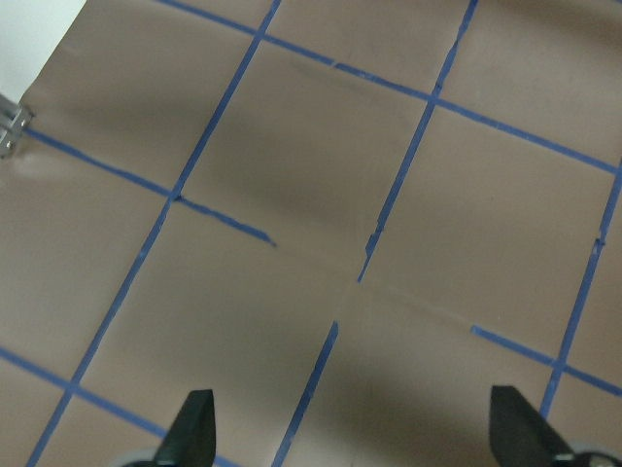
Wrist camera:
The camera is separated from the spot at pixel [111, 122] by 557 mm.
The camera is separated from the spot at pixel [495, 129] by 549 mm.
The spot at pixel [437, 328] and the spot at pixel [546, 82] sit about 338 mm from each other.
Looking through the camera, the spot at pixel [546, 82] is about 562 mm away.
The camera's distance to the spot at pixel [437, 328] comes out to 500 mm.
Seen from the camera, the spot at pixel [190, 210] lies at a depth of 531 mm.
